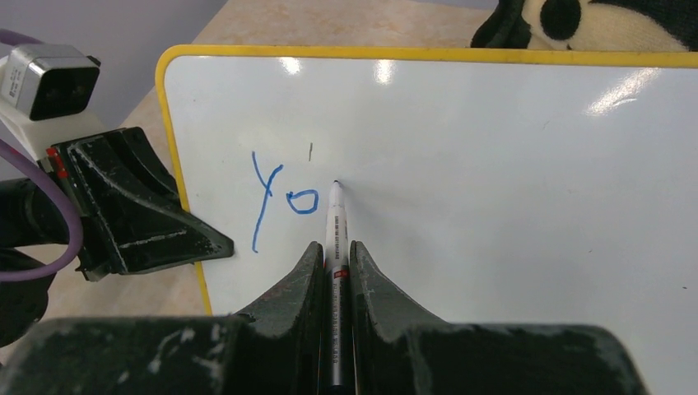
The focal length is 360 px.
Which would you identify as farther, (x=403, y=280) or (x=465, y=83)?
(x=403, y=280)

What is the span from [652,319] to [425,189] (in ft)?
0.44

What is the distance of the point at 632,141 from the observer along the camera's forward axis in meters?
0.16

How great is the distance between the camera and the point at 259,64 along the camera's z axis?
0.19m

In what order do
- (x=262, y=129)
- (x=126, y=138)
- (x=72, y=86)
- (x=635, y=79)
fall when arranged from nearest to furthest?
(x=635, y=79) → (x=262, y=129) → (x=72, y=86) → (x=126, y=138)

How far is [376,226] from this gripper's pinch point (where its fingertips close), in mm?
66

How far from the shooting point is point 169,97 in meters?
0.22

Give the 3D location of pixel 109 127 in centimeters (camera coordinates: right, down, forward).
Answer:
(-40.8, -12.3, 59.9)

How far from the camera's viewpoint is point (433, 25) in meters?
0.52

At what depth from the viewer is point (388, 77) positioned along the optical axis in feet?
0.58

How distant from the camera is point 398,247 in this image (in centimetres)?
21.2

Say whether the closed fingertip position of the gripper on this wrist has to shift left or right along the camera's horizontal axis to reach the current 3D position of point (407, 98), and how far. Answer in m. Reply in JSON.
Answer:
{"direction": "right", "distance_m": 0.033}

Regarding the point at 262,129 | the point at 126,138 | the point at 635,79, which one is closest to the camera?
the point at 635,79

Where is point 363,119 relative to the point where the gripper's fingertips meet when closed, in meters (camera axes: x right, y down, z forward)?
(0.011, -0.063, 0.039)

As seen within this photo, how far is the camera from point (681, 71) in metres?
0.14

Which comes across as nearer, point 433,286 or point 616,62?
point 616,62

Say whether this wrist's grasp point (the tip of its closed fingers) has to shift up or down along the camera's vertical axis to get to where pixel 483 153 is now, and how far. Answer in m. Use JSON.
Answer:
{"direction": "up", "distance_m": 0.044}

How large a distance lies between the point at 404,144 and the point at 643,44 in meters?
0.17

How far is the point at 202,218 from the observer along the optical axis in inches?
9.94

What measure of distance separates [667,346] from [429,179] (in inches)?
6.00

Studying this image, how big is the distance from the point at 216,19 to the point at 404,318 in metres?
0.73

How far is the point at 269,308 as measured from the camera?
0.08 meters

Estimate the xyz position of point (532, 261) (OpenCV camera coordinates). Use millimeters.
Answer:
(98, 33, 190)

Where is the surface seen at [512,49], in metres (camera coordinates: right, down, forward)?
(0.074, -0.068, 0.159)

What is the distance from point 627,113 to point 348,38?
18.29 inches

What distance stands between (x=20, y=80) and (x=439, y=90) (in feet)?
0.81

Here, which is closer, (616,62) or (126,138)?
(616,62)
